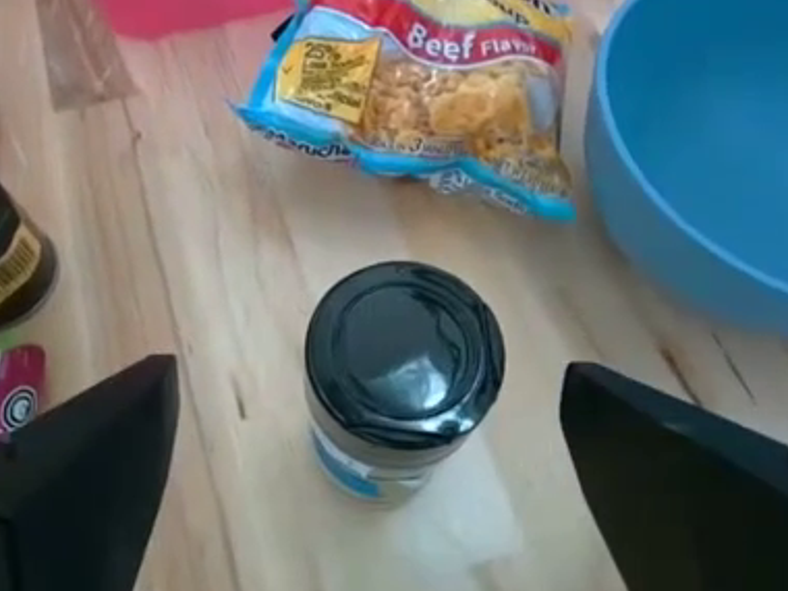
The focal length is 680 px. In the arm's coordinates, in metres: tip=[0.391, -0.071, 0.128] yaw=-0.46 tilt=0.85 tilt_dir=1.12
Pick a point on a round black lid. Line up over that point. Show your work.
Round black lid: pixel (405, 343)
Spot straight below the gripper: (361, 458)
Offset right in the image ≈ 0.009 m
Offset up in the image ≈ 0.022 m
Image right, in the arm's axes = (cos(yaw), sin(yaw)) = (cos(-0.46), sin(-0.46)) = (0.896, -0.444)
Image up, in the arm's axes = (-sin(yaw), cos(yaw)) = (0.444, 0.896)
Move = offset right · image right + offset up · image up = 0.009 · (0.896, -0.444) + 0.022 · (0.444, 0.896) = (0.018, 0.016) m
Goal = tip + move = (0.391, -0.071) + (0.018, 0.016) = (0.409, -0.055) m
Distance to move = √(0.018² + 0.016²) = 0.024 m
Lined up already (within 0.02 m)? 0.024 ≥ 0.02, so no
